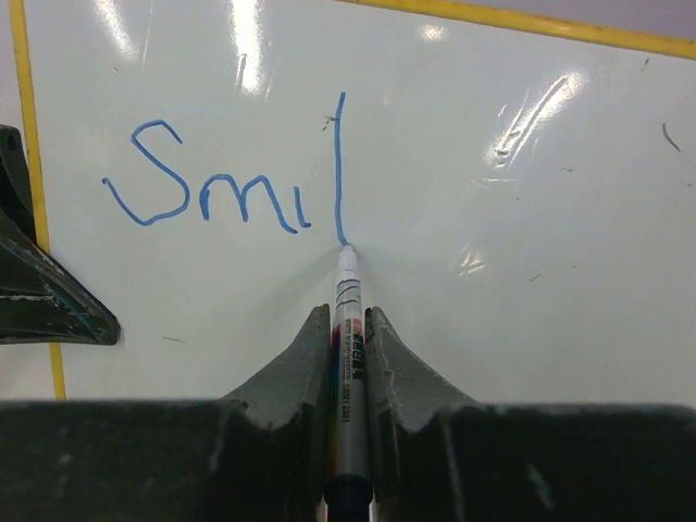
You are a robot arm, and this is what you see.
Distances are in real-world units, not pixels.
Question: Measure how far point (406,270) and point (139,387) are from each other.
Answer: Straight line: 16.3 cm.

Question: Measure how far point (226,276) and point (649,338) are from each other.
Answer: Straight line: 20.4 cm.

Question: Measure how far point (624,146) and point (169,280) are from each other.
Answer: Straight line: 21.1 cm.

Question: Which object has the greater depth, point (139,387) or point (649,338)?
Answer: I think point (139,387).

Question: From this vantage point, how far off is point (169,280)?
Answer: Estimated at 23.2 cm.

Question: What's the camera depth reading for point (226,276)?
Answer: Roughly 22.8 cm from the viewpoint.

